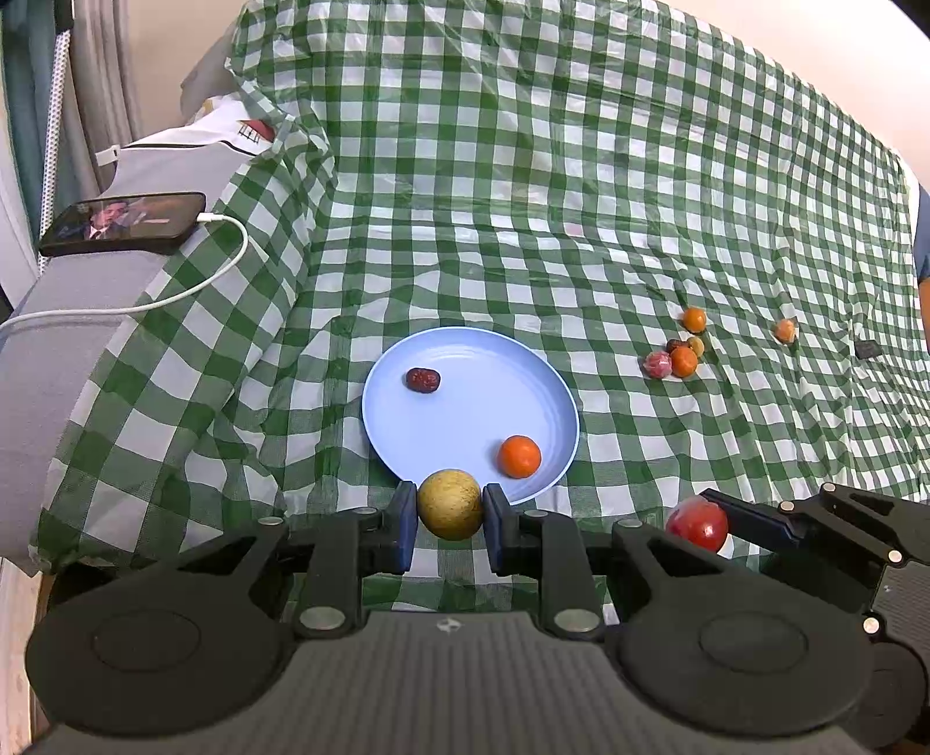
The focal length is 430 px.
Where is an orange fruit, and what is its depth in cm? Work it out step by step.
Position in the image: (518, 457)
Endpoints: (497, 457), (540, 457)
Size in the image = 540 − 497 = 43 px
Actual size ≈ 3.7 cm
Distance from the camera = focal length × actual size / size in the image = 430 × 3.7 / 43 = 37.0 cm
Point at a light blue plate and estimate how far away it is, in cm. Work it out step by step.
Position in the image: (499, 391)
Endpoints: (363, 391), (579, 431)
Size in the image = √((579 − 363)² + (431 − 391)²) = 220 px
Actual size ≈ 19.8 cm
Distance from the camera = focal length × actual size / size in the image = 430 × 19.8 / 220 = 38.7 cm
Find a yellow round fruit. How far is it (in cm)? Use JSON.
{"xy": [450, 493], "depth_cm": 13.2}
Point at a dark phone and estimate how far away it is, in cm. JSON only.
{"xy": [140, 221], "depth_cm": 27.1}
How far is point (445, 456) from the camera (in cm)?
37.1
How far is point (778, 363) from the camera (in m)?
0.521
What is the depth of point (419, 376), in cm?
40.2
